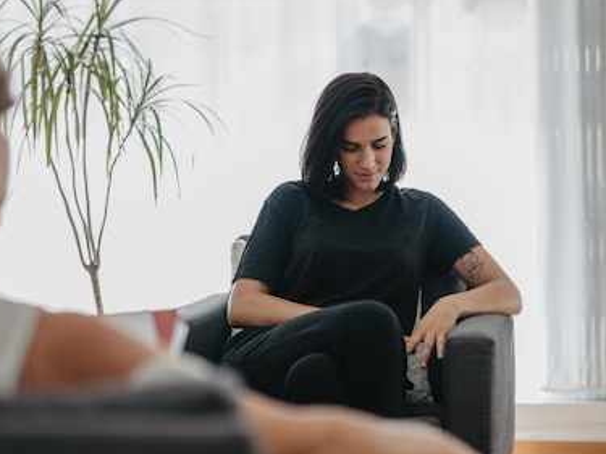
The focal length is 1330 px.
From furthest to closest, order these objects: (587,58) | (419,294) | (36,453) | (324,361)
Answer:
(587,58) > (419,294) > (324,361) > (36,453)

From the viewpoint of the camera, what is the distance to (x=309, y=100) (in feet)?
14.9

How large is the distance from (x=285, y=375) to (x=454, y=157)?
1.72 m

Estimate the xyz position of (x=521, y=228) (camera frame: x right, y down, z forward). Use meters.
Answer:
(0.73, 0.01, 4.44)

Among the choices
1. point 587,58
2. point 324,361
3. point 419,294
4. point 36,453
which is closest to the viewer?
point 36,453

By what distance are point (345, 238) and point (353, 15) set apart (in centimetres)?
144

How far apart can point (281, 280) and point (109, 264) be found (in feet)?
4.87

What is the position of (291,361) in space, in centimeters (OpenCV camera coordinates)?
(-2, 29, 291)

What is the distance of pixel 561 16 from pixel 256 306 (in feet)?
5.76

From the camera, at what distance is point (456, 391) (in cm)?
284

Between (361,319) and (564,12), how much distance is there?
195 centimetres

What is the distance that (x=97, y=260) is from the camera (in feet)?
12.8

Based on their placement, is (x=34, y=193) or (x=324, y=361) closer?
(x=324, y=361)

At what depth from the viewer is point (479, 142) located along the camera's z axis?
14.6ft

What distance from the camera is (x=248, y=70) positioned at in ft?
15.0

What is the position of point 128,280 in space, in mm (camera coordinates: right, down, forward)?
(-611, 187, 4663)

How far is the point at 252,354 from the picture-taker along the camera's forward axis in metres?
2.96

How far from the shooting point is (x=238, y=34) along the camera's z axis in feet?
15.1

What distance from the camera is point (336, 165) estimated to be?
11.3ft

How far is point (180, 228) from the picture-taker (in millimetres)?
4625

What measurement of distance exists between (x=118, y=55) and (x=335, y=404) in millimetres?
2191

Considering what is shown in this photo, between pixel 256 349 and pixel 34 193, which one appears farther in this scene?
pixel 34 193

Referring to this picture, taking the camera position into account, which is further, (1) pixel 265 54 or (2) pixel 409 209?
(1) pixel 265 54
